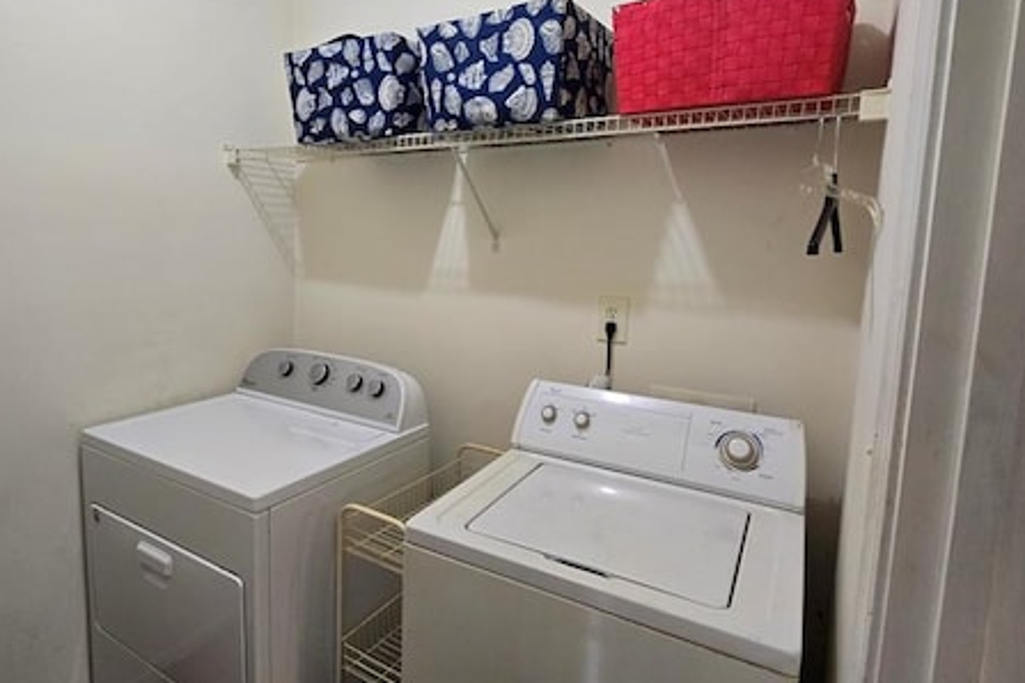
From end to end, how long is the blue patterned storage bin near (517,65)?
About 1.4 ft.
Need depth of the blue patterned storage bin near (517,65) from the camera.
About 5.2 ft.
